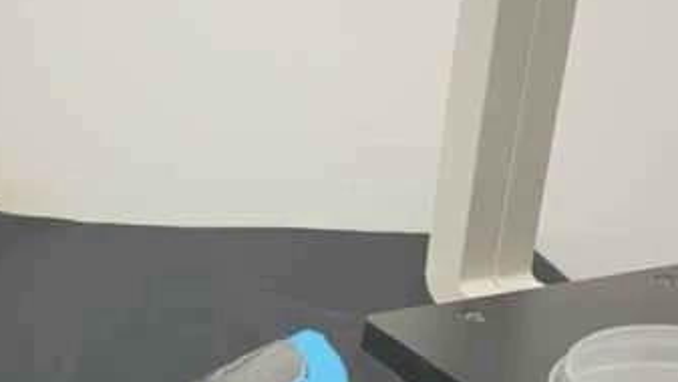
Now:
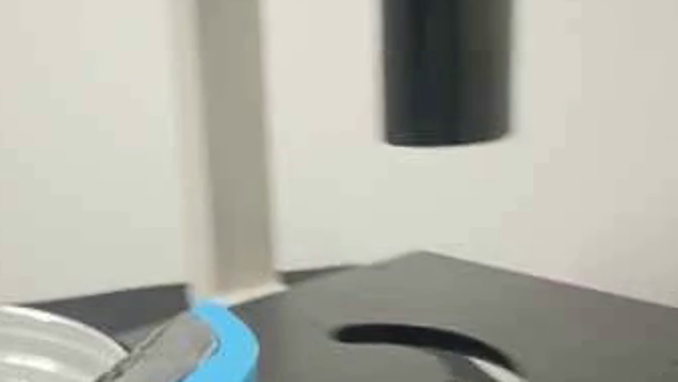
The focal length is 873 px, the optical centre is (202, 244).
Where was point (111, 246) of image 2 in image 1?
[252, 197]
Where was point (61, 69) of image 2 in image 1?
[232, 1]
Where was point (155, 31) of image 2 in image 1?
out of view
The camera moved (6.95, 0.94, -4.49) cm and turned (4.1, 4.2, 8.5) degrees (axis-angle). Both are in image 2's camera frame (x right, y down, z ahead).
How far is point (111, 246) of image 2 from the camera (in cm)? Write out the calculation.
Same point in image 1: (252, 197)
Lens distortion: small
Without the rotation = (252, 197) rotated by (-4.1, -4.2, -8.5) degrees = (185, 257)
Parallax in x = 185 - 111 = 74 px
Pixels from centre = 185 - 202 = -17 px
Depth = (focal length · move right - pixels from centre · move ahead) / parallax = (873 · 6.95 - (-17) · (-4.49)) / 74 = (6067.35 - 76.33) / 74 = 5991.02 / 74 = 81.0 cm
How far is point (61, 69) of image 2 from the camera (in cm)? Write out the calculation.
Same point in image 1: (232, 1)
Lens distortion: small
Without the rotation = (232, 1) rotated by (-4.1, -4.2, -8.5) degrees = (137, 70)
Parallax in x = 137 - 61 = 76 px
Pixels from centre = 137 - 202 = -65 px
Depth = (focal length · move right - pixels from centre · move ahead) / parallax = (873 · 6.95 - (-65) · (-4.49)) / 76 = (6067.35 - 291.85) / 76 = 5775.5 / 76 = 76.0 cm
